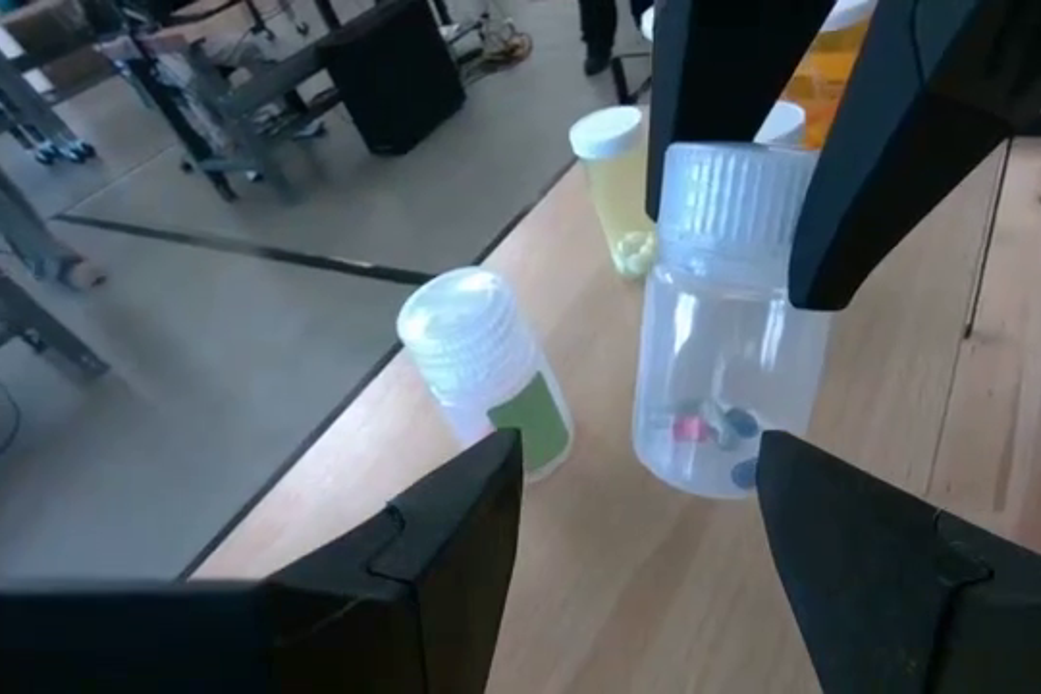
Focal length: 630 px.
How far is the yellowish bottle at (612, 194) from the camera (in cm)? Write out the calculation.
Real size: about 6.3 cm
Endpoints: (605, 109), (620, 272)
Apparent size = sqrt((620 - 605)^2 + (272 - 109)^2) = 164 px
Distance = focal length * real size / apparent size = 630 * 6.3 / 164 = 24.2 cm
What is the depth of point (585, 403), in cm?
20.8
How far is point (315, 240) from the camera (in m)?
2.654
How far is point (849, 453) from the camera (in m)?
0.169
